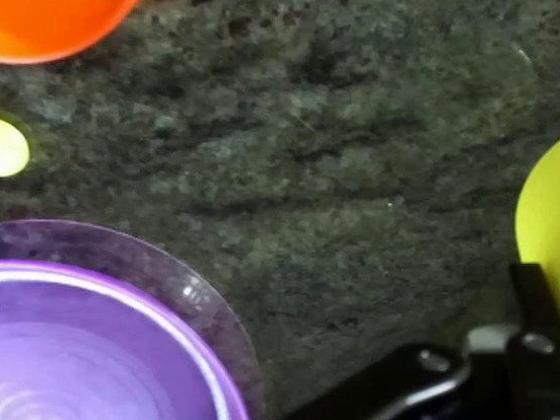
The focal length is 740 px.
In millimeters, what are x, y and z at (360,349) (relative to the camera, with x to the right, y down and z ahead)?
(36, 63, 332)

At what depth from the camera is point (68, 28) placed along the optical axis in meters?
0.237

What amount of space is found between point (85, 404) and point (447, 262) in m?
0.171

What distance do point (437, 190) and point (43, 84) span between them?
15.7 centimetres

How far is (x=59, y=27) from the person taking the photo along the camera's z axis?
23.8 centimetres

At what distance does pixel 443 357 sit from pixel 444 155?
0.192 meters

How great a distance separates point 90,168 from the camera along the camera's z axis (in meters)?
0.311

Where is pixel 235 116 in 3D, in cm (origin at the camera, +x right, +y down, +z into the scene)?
(-1.6, -3.7, 30.1)

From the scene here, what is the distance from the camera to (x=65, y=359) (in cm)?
33.7

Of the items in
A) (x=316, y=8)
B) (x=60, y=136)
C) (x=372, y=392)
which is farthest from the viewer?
(x=60, y=136)

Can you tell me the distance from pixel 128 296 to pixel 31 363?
0.057m

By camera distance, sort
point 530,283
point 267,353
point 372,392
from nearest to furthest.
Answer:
point 372,392, point 530,283, point 267,353

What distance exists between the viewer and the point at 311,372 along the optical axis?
0.337 m

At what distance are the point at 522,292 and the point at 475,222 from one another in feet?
0.550

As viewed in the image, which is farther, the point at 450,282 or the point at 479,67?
the point at 450,282

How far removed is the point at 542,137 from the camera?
0.295m

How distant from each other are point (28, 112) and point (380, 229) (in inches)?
5.65

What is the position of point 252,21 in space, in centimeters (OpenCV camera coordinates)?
(-0.9, -7.1, 28.8)

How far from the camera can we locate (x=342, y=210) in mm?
310

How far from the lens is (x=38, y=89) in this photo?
0.991 feet

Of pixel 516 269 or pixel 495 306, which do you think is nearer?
pixel 516 269

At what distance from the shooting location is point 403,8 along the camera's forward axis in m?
0.282
